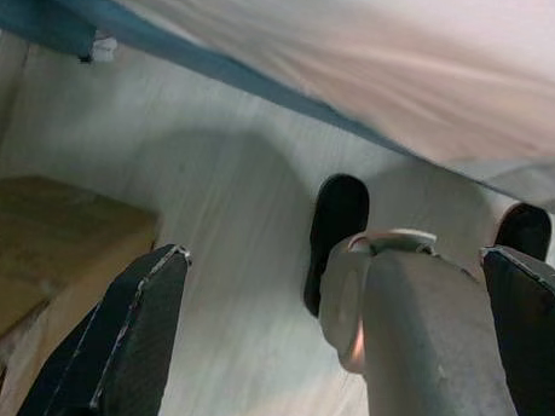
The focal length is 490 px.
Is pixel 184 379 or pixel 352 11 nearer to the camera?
pixel 352 11

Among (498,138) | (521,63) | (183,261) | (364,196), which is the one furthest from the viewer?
(364,196)

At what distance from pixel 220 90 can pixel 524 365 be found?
0.590 metres

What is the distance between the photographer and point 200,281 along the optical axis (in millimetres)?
662

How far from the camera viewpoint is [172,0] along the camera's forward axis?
31.8 centimetres

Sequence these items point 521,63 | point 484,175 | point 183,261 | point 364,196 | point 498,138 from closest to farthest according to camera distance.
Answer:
point 183,261 → point 521,63 → point 498,138 → point 484,175 → point 364,196

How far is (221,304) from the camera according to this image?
2.181ft

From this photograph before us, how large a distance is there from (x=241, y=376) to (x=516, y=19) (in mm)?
577

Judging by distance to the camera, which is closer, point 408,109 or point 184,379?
point 408,109

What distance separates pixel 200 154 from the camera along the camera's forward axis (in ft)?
2.121

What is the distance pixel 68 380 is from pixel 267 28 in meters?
0.254

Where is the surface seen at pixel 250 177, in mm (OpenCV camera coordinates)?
(-35, -40, 646)

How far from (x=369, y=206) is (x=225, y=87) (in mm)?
240

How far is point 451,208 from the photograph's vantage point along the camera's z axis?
63.7cm

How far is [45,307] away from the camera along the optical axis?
0.346 metres

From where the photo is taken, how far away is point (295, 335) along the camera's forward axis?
66.5 cm

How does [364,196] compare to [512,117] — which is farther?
[364,196]

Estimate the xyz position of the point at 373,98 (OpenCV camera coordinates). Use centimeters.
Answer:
(6.2, -7.1, 31.9)

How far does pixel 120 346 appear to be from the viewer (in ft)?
0.249

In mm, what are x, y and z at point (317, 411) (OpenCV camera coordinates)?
(55, 280, 674)

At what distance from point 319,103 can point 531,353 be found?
34.4cm

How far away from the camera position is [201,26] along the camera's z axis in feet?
1.118

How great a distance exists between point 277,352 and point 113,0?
1.535 ft
